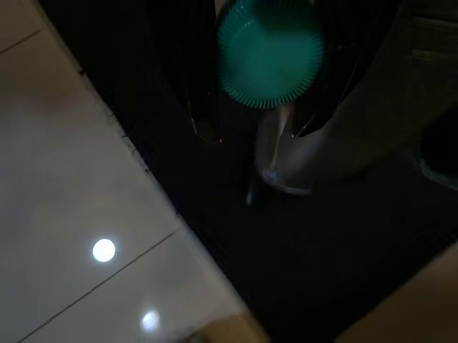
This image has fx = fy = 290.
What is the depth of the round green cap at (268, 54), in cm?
7.8
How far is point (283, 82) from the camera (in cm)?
8.4
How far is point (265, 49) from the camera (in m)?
0.08
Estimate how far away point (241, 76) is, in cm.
8.3
